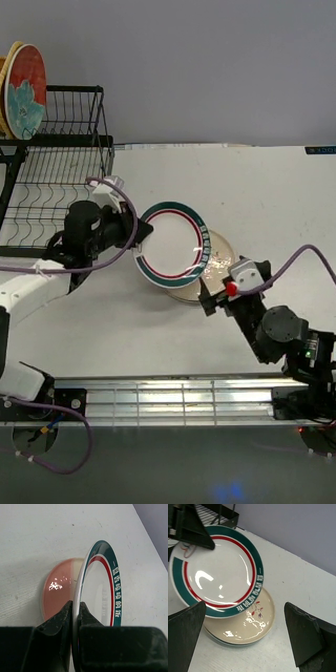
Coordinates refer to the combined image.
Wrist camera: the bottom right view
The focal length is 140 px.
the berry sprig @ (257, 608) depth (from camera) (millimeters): 393
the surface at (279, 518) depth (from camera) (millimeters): 629
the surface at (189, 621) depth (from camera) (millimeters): 109
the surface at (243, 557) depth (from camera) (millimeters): 334
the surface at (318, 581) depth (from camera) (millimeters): 592
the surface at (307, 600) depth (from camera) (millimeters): 501
